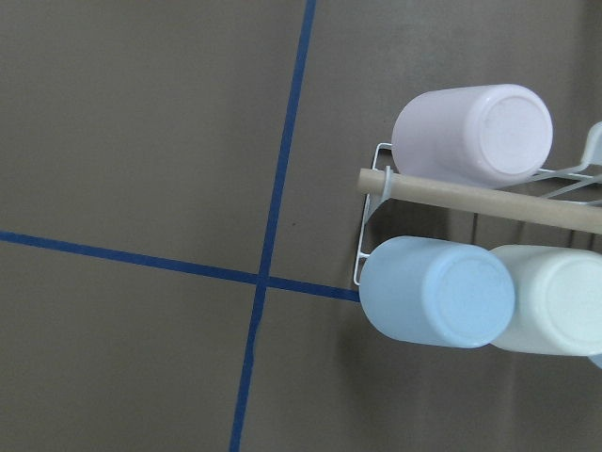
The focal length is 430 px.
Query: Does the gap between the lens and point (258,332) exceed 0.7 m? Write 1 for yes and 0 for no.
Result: 0
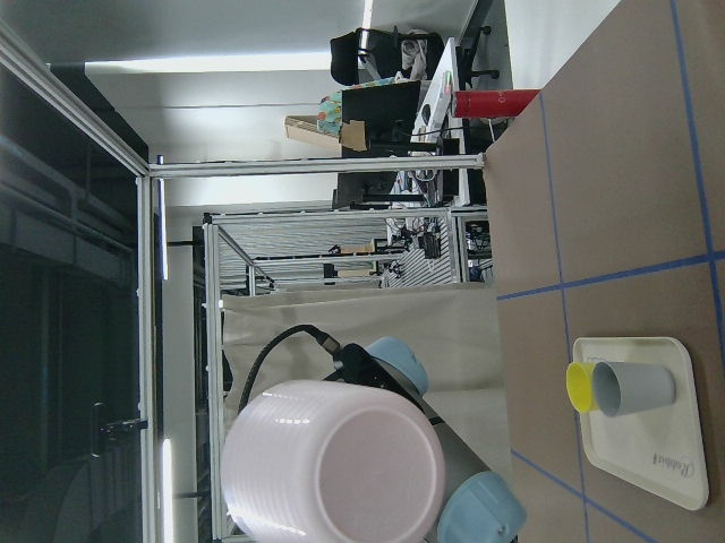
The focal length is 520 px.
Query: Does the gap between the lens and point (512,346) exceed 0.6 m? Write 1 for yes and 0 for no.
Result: 1
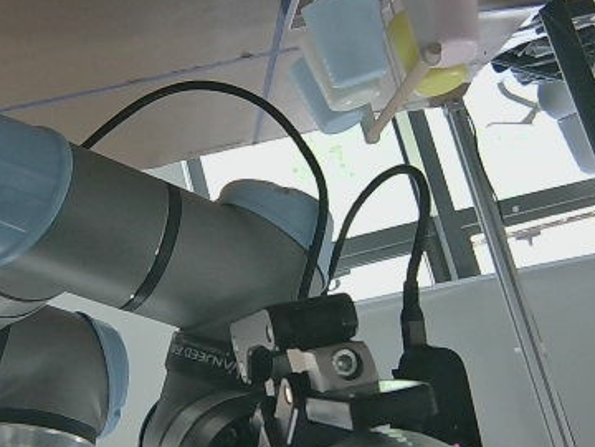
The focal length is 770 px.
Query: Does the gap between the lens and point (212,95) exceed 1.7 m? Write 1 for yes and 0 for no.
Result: 0
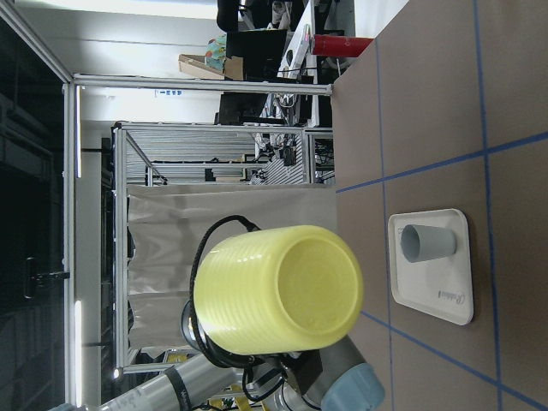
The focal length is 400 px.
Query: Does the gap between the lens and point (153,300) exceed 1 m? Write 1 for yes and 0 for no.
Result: 1
